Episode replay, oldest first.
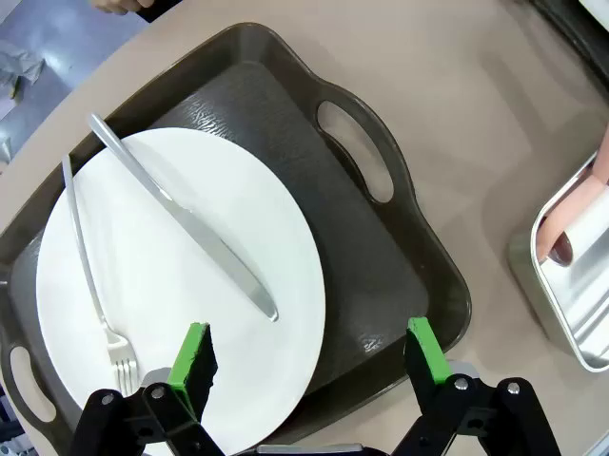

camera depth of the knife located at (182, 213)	9.3 inches
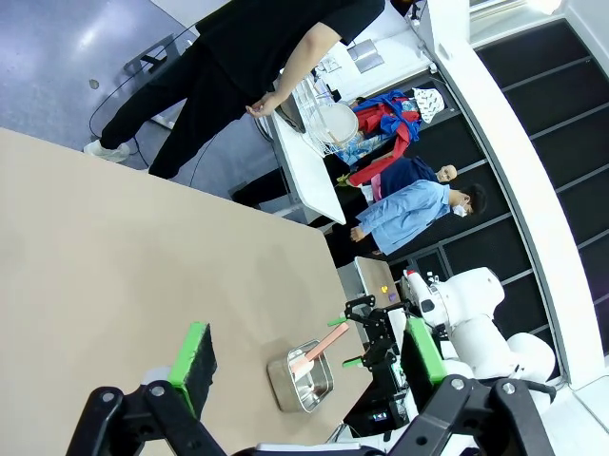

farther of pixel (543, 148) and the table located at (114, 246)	Pixel (543, 148)
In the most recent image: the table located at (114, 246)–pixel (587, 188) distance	134.0 inches
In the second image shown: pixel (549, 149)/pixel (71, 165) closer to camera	Pixel (71, 165)
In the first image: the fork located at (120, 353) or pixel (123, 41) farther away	Pixel (123, 41)
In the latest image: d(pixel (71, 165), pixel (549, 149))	132.5 inches
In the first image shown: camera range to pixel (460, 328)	7.7 inches
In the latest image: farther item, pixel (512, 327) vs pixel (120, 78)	Pixel (512, 327)
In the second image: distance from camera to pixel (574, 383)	84.8 inches
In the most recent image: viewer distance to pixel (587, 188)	91.5 inches
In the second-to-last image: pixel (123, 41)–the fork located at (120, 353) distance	60.8 inches
